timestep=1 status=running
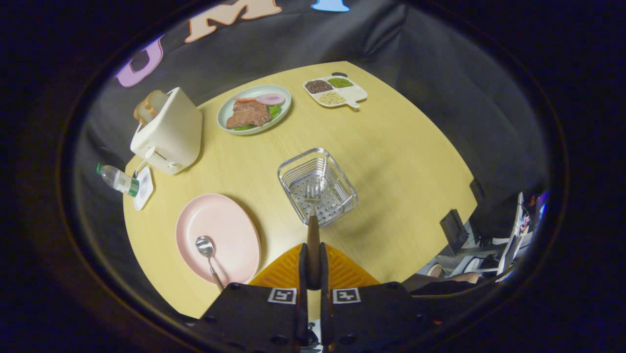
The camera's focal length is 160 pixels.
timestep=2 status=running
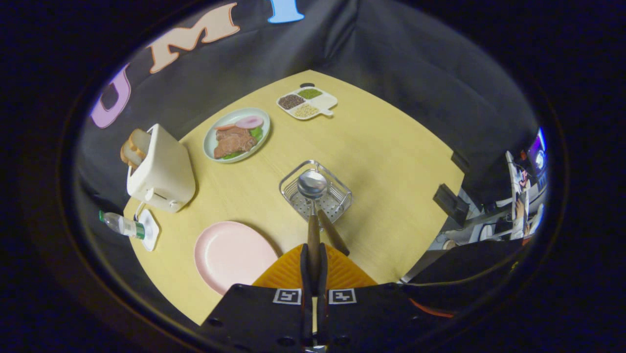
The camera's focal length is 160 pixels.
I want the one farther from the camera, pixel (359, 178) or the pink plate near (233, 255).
Pixel (359, 178)
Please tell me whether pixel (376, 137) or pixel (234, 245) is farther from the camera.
Pixel (376, 137)
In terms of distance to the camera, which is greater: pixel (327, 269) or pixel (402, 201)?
Pixel (402, 201)
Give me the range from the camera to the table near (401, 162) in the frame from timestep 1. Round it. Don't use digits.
Thirty-three centimetres
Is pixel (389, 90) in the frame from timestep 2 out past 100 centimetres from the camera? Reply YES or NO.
NO
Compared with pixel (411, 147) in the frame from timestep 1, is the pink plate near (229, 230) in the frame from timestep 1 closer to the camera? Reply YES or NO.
YES
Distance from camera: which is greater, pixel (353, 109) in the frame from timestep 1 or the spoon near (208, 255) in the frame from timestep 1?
Pixel (353, 109) in the frame from timestep 1
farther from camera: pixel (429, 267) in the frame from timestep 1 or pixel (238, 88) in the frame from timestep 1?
Pixel (429, 267) in the frame from timestep 1
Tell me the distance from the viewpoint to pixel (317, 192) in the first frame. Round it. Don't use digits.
Twenty-nine centimetres
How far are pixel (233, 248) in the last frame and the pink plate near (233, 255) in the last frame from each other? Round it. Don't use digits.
Two centimetres
